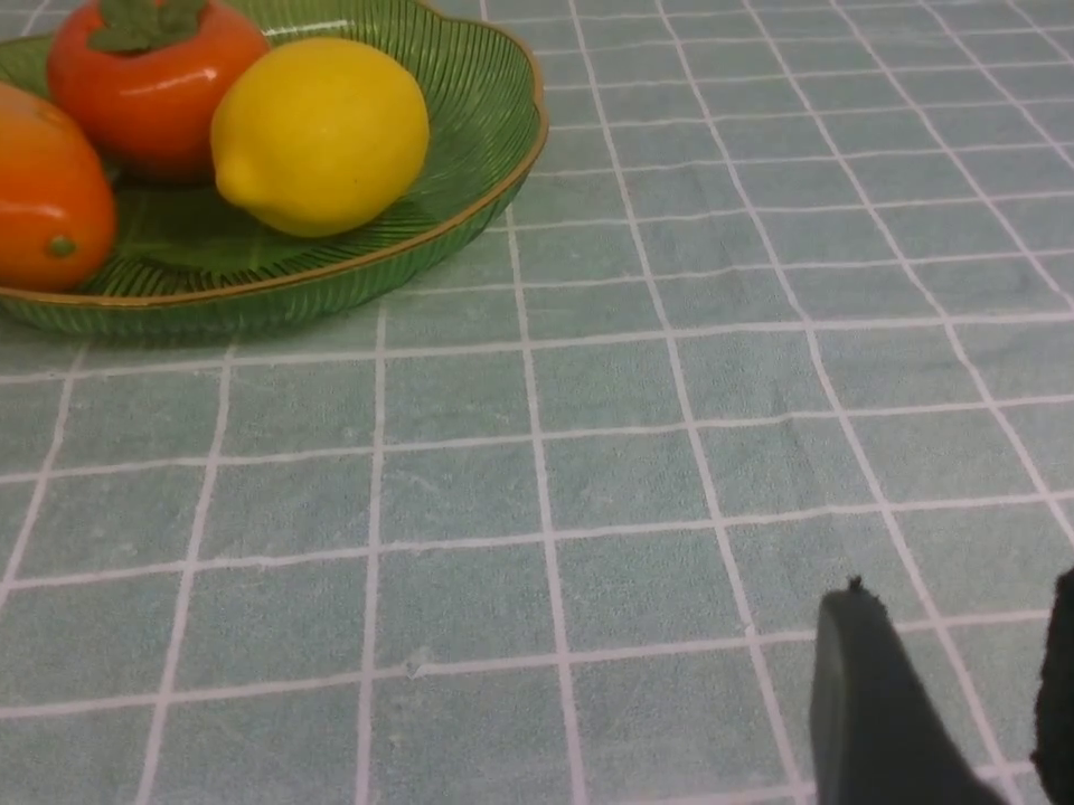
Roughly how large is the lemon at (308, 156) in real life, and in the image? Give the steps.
Real span ≈ 7.6 cm
Edge pixels: (267, 225), (373, 48)
Span in the image = √((373 − 267)² + (225 − 48)²) = 206 px
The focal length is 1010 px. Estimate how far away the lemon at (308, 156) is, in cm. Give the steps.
Depth = focal length × real span ÷ span in the image = 1010 × 7.6 ÷ 206 = 37.3 cm
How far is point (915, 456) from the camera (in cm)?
30.4
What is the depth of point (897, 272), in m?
0.375
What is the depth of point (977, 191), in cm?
41.7
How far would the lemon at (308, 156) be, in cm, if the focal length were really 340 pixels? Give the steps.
Depth = focal length × real span ÷ span in the image = 340 × 7.6 ÷ 206 = 12.5 cm
